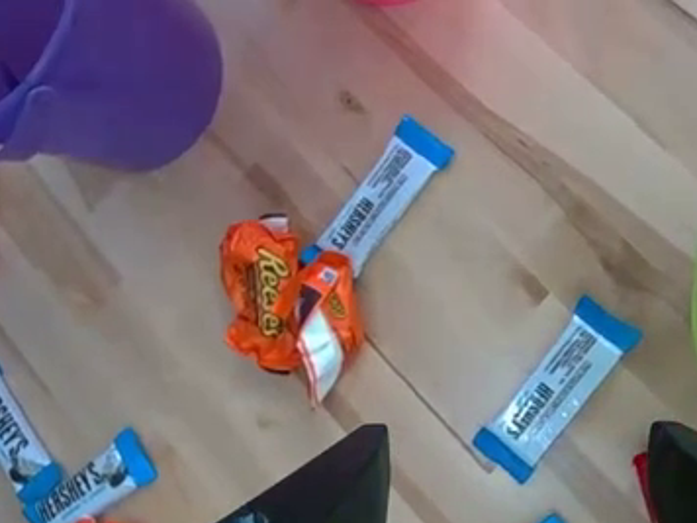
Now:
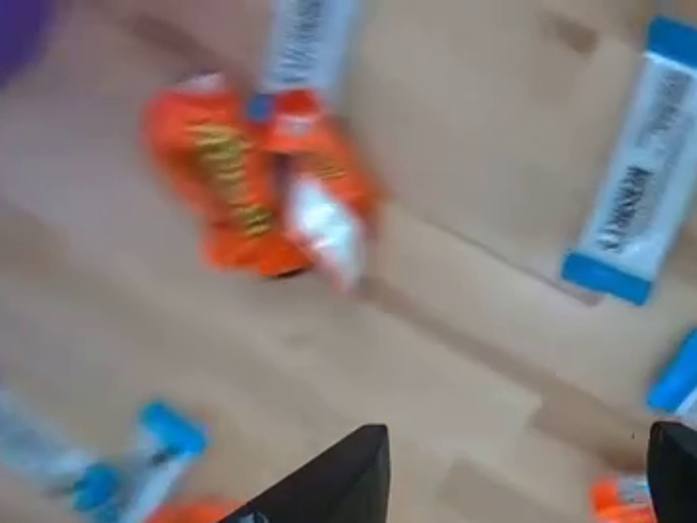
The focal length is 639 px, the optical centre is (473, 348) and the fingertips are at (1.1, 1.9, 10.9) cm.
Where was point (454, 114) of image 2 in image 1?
[437, 307]
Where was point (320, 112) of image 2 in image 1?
[346, 272]
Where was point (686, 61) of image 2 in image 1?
[595, 329]
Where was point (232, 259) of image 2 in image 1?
[242, 346]
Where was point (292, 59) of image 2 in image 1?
[345, 233]
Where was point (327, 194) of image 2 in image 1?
[330, 327]
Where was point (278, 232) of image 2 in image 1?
[286, 339]
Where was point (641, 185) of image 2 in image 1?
[546, 398]
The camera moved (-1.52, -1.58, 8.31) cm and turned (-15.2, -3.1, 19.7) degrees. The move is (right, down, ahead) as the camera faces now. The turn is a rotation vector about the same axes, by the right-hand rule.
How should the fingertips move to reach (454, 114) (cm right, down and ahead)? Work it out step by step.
Same point in image 1: (437, 307)
Lens distortion: small
Corrected for the turn = (437, 307) rotated by (15.2, 3.1, -19.7) degrees = (428, 143)
Disparity in y = 143 - 114 = 29 px
Pixels from centre = 143 - 348 = -205 px
Depth = (focal length * move down - pixels from centre * move ahead) / disparity = (639 * (-1.58) - (-205) * 8.31) / 29 = (-1009.62 - (-1703.55)) / 29 = 693.93 / 29 = 23.9 cm
Right of the camera = (x - centre x) * depth / focal length = (454 - 473) * 23.9 / 639 = -0.7 cm
Down from the camera = (y - centre y) * depth / focal length = (114 - 348) * 23.9 / 639 = -8.8 cm
From the fingertips = (right, down, depth) - fingertips = (-0.7, -8.8, 23.9) - (1.1, 1.9, 10.9) = (-1.8, -10.7, 13.0) cm
If I closed now, would that point be between the fingertips? no
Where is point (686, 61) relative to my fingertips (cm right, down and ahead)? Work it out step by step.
Same point in image 1: (595, 329)
Lens distortion: small
Corrected for the turn = (595, 329) rotated by (15.2, 3.1, -19.7) degrees = (594, 106)
Disparity in x = 594 - 686 = -92 px
Pixels from centre = 594 - 473 = 121 px
Depth = (focal length * move right - pixels from centre * move ahead) / disparity = (639 * (-1.52) - 121 * 8.31) / (-92) = (-971.28 - 1005.51) / (-92) = -1976.79 / (-92) = 21.5 cm
Right of the camera = (x - centre x) * depth / focal length = (686 - 473) * 21.5 / 639 = 7.2 cm
Down from the camera = (y - centre y) * depth / focal length = (61 - 348) * 21.5 / 639 = -9.7 cm
From the fingertips = (right, down, depth) - fingertips = (7.2, -9.7, 21.5) - (1.1, 1.9, 10.9) = (6.1, -11.6, 10.6) cm
If I closed now, would that point be between the fingertips? no
